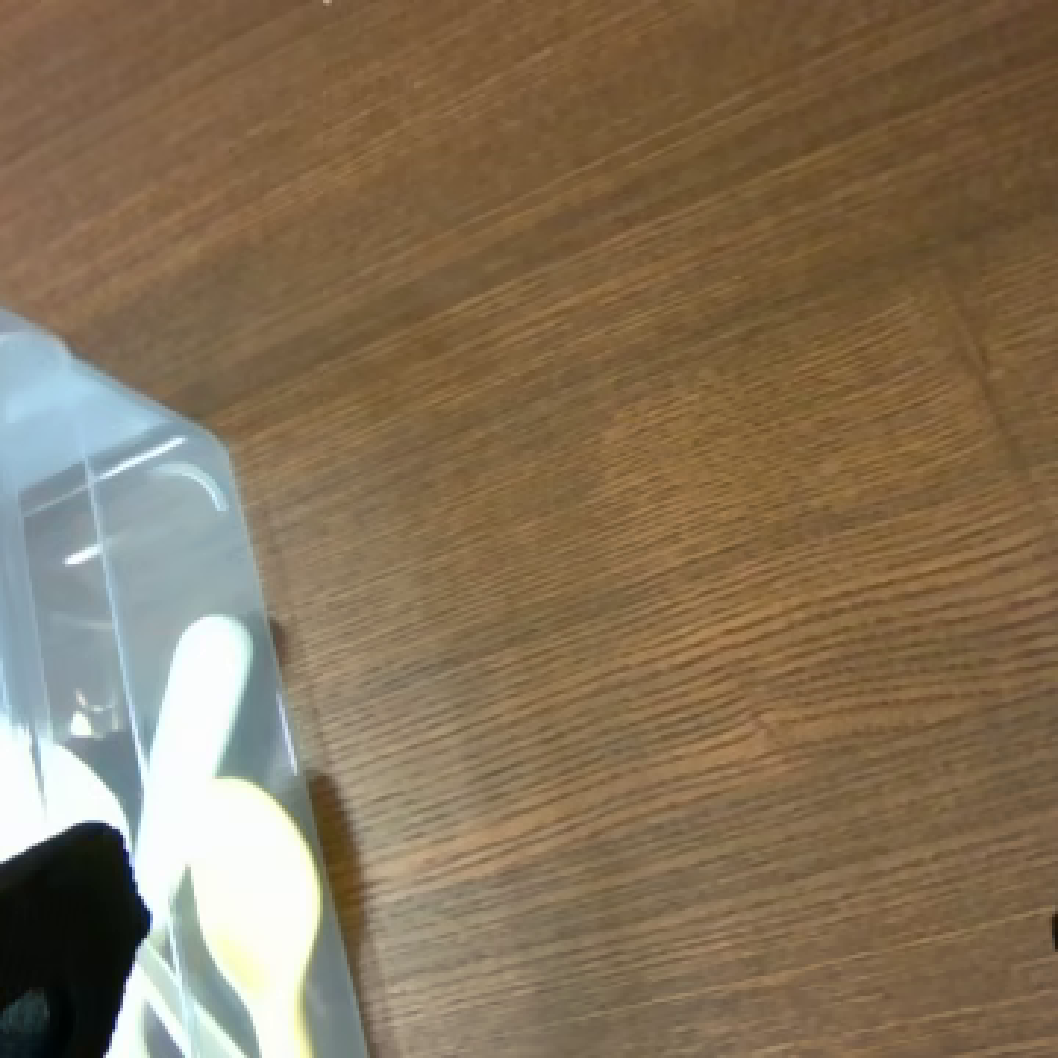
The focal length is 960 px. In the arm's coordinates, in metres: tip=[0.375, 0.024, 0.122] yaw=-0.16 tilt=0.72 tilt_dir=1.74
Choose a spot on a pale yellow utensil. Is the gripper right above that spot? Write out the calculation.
Pale yellow utensil: at (248, 862)
Going straight down, the gripper lands at: (752, 813)
Gap right in the picture ≈ -0.123 m
Gap up in the picture ≈ -0.014 m
Picture right, in the arm's axes = (cos(yaw), sin(yaw)) = (cos(-0.16), sin(-0.16)) = (0.987, -0.159)
Picture up, in the arm's axes = (-sin(yaw), cos(yaw)) = (0.159, 0.987)
Move = gap right * picture right + gap up * picture up = -0.123 * (0.987, -0.159) + (-0.014) * (0.159, 0.987) = (-0.124, 0.006) m
New position = tip + move = (0.375, 0.024) + (-0.124, 0.006) = (0.251, 0.030) m
Length of the move = sqrt((-0.124)^2 + 0.006^2) = 0.124 m
Lined up (within 0.02 m)? 0.124 >= 0.02, so no
